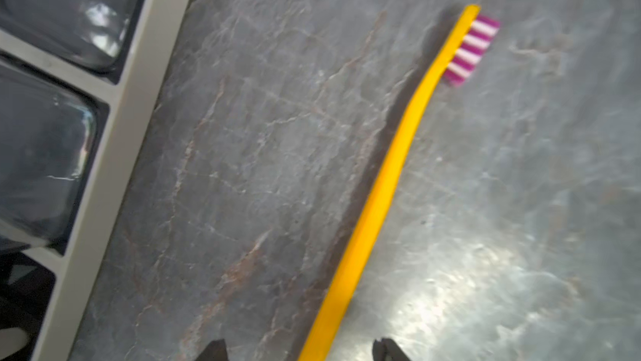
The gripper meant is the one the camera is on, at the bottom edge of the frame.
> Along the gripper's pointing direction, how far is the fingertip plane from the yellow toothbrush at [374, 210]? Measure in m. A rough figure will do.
Roughly 0.03 metres.
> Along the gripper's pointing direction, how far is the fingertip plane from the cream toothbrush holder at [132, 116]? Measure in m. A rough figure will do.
Roughly 0.06 metres.
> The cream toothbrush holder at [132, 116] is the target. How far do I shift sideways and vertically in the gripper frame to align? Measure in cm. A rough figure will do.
In the tool frame, pointing the fingers straight at the cream toothbrush holder at [132, 116] calls for a shift of 8 centimetres to the left and 7 centimetres up.
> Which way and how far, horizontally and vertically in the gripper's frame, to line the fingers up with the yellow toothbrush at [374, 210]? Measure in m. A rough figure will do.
The sideways and vertical offset from the gripper's axis to the yellow toothbrush at [374, 210] is 0.03 metres to the right and 0.04 metres up.
